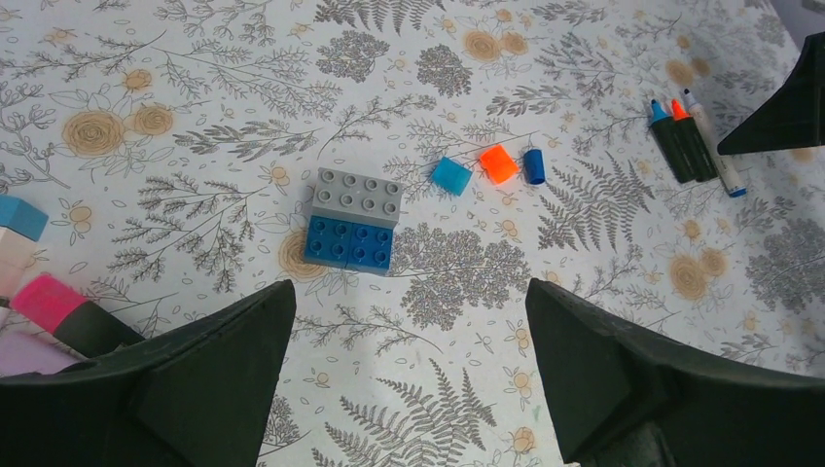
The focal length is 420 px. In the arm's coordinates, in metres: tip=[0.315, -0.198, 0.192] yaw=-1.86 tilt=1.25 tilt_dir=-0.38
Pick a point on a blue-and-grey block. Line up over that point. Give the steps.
Blue-and-grey block: pixel (356, 198)
Spot straight below the gripper: (348, 346)
Offset right in the picture: about -0.006 m
Offset up in the picture: about 0.100 m
Picture right, in the arm's axes = (cos(yaw), sin(yaw)) = (cos(-1.86), sin(-1.86)) = (-0.285, -0.958)
Picture up, in the arm's axes = (-sin(yaw), cos(yaw)) = (0.958, -0.285)
Move = offset right * picture right + offset up * picture up = -0.006 * (-0.285, -0.958) + 0.100 * (0.958, -0.285) = (0.098, -0.023) m
Goal = tip + move = (0.315, -0.198) + (0.098, -0.023) = (0.413, -0.221) m
Distance to move = sqrt(0.098^2 + (-0.023)^2) = 0.101 m
Lined up to begin with (within 0.02 m)? 0.101 >= 0.02, so no
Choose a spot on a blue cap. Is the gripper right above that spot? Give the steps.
Blue cap: pixel (534, 162)
Spot straight below the gripper: (348, 346)
Offset right in the picture: about 0.161 m
Offset up in the picture: about 0.170 m
Picture right, in the arm's axes = (cos(yaw), sin(yaw)) = (cos(-1.86), sin(-1.86)) = (-0.285, -0.958)
Picture up, in the arm's axes = (-sin(yaw), cos(yaw)) = (0.958, -0.285)
Move = offset right * picture right + offset up * picture up = 0.161 * (-0.285, -0.958) + 0.170 * (0.958, -0.285) = (0.117, -0.203) m
Goal = tip + move = (0.315, -0.198) + (0.117, -0.203) = (0.432, -0.401) m
Distance to move = sqrt(0.117^2 + (-0.203)^2) = 0.234 m
Lined up (within 0.02 m)? 0.234 >= 0.02, so no
